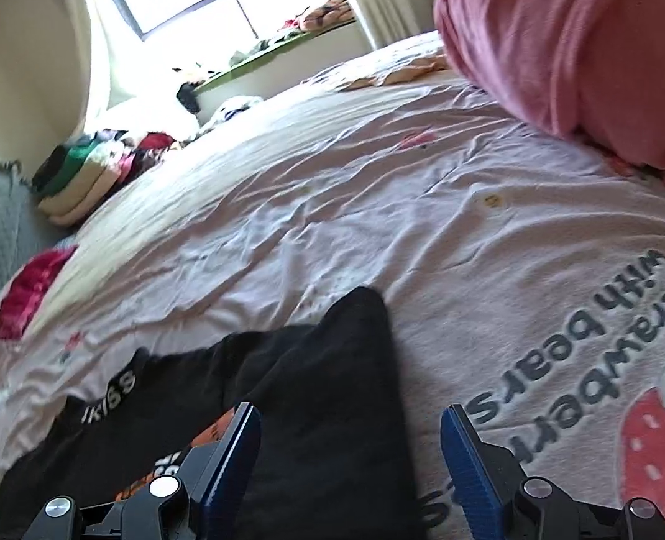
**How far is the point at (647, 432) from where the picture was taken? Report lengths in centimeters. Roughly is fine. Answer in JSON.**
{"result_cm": 12}

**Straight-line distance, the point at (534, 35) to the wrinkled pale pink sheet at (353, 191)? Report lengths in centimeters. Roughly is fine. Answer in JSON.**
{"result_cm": 25}

